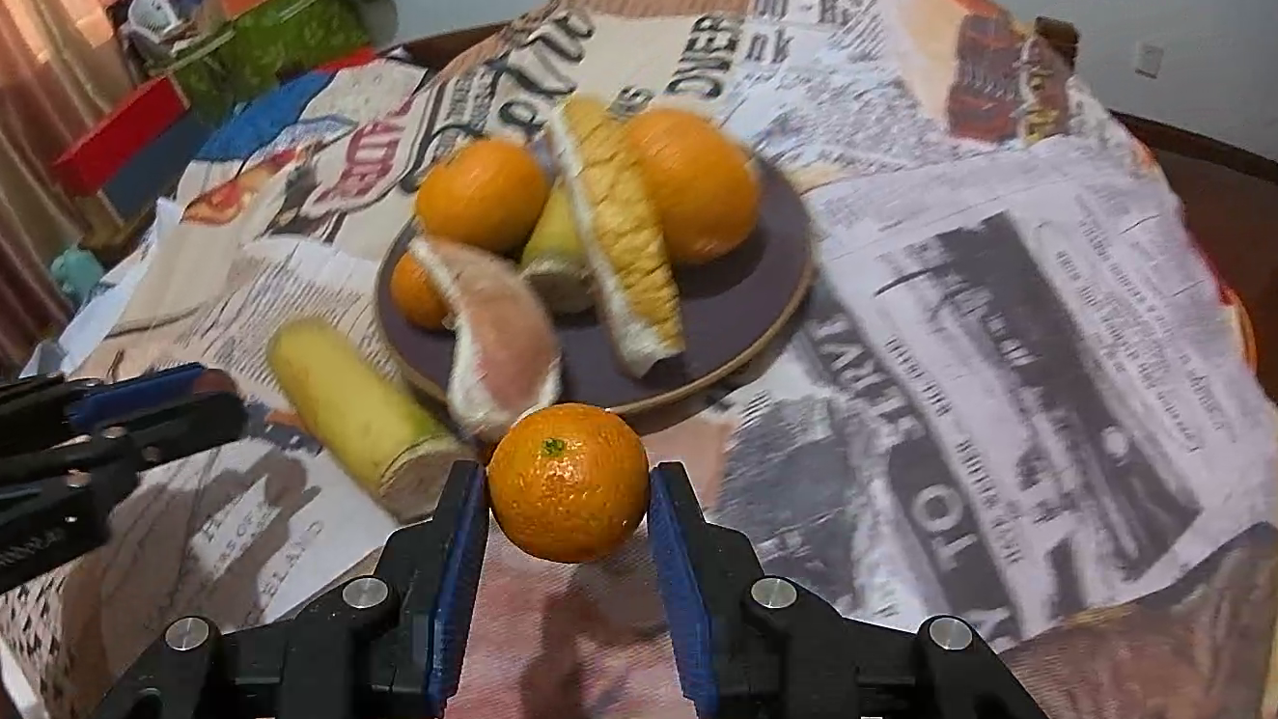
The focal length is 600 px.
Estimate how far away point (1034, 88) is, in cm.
32.9
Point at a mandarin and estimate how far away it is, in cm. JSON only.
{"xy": [570, 480], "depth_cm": 11.0}
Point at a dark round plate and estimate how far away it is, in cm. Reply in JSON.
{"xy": [773, 267], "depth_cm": 22.5}
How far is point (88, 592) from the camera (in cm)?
18.4
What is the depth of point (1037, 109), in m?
0.299
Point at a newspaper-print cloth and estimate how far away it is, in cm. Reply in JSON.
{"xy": [1014, 325], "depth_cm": 18.8}
